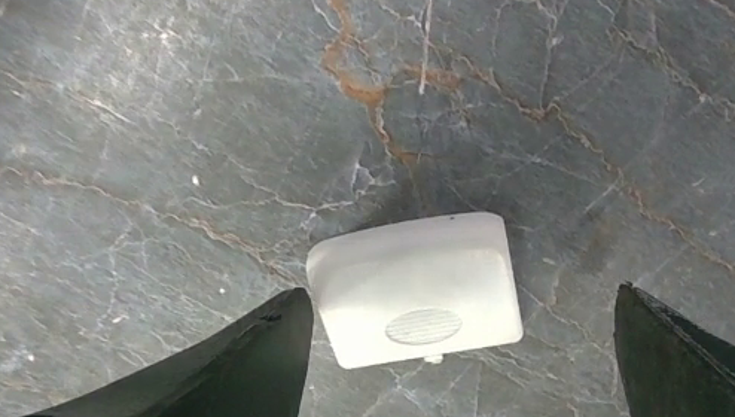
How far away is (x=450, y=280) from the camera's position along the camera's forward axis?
150 millimetres

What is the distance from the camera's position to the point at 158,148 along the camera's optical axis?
6.19 inches

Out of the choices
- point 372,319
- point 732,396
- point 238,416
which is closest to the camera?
point 732,396

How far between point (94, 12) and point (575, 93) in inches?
4.14

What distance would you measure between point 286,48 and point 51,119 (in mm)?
57

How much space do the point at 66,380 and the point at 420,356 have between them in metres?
0.096

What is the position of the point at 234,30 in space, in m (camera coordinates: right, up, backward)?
(-0.028, 0.038, -0.145)

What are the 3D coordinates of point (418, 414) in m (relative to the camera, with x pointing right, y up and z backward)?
(0.015, -0.057, -0.176)

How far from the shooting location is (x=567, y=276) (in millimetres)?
157

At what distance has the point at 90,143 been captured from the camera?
0.159 meters

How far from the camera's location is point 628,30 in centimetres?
13.4

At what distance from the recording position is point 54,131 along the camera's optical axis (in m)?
0.159

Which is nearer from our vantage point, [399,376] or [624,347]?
[624,347]

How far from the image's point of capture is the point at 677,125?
140 millimetres

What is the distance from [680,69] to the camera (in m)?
0.135

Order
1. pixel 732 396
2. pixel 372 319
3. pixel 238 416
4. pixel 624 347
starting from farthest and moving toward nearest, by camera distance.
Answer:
pixel 372 319 > pixel 624 347 > pixel 238 416 > pixel 732 396

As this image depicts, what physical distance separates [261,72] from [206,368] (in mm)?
72

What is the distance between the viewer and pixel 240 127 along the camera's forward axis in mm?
153

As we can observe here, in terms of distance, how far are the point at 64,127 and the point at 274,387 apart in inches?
3.16

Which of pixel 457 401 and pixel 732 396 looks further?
pixel 457 401

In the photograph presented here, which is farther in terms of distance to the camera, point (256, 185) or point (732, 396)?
point (256, 185)

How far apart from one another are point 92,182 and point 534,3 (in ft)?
0.360

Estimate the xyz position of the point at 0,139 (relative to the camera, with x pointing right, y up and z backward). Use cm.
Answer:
(-8.3, 1.6, -16.1)
